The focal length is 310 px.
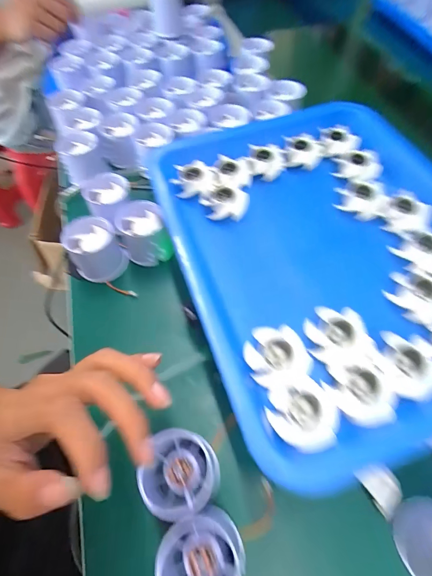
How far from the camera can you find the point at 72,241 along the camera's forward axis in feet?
1.119

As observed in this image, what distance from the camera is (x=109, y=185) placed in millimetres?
385

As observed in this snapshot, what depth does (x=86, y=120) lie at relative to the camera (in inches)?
17.85

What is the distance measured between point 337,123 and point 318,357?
0.301 m

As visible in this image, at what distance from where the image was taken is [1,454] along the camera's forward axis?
0.549 feet

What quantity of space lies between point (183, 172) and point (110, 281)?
0.147 m

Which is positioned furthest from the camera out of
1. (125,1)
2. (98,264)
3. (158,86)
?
(125,1)

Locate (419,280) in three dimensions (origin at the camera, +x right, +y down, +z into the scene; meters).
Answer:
(0.167, -0.006, 0.254)

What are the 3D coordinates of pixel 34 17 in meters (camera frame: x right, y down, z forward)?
(-0.322, -0.478, 0.548)

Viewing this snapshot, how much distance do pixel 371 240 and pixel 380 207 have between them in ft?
0.106

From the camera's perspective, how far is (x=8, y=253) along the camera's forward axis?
1.508 metres

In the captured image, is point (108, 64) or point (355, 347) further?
point (108, 64)

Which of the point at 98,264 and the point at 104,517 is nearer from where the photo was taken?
the point at 104,517

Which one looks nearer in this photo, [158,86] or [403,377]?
[403,377]

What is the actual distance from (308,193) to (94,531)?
14.58 inches

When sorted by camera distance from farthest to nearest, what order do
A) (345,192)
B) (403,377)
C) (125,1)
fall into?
(125,1)
(345,192)
(403,377)

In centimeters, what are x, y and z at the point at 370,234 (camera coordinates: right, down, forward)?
(15.2, -5.3, 30.4)

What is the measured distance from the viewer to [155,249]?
35.2 centimetres

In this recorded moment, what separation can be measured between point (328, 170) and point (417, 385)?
237 mm

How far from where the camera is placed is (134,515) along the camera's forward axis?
0.851 feet

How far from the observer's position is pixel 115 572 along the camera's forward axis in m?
0.243

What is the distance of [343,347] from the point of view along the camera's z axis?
0.747 ft

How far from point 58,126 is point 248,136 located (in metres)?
0.283
